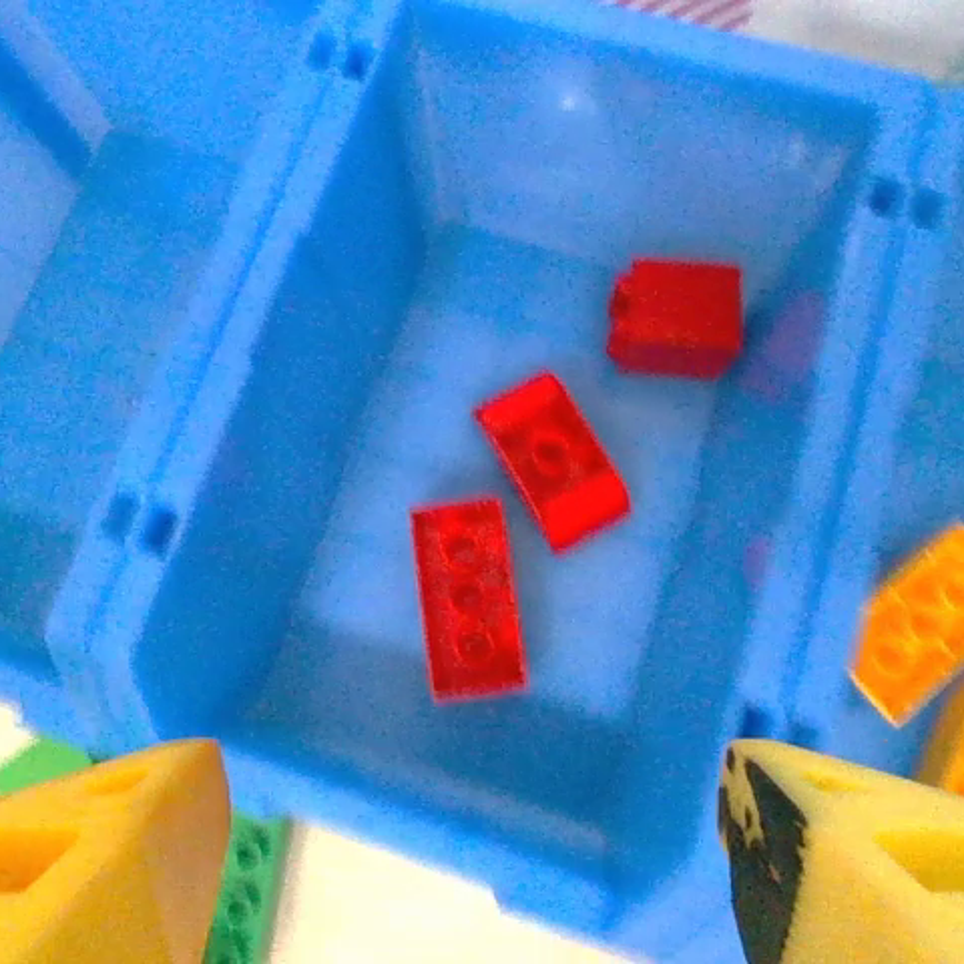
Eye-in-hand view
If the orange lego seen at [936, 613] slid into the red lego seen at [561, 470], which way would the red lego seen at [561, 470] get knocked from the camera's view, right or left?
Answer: left
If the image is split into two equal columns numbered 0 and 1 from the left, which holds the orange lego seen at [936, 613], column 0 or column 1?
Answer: column 1
